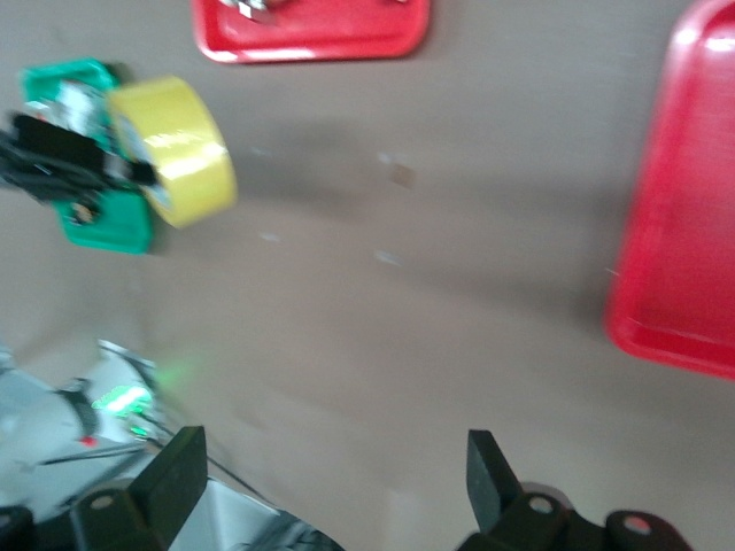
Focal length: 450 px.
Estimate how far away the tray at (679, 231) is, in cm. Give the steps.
Physical size ≈ 30.5 cm
Edge pixels: (670, 40), (670, 365)
Size in pixels = 365 - 40 = 325 px
Depth = focal length × physical size / size in pixels = 450 × 30.5 / 325 = 42.2 cm
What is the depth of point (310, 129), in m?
0.59
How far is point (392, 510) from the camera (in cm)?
76.6
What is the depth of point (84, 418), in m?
0.94
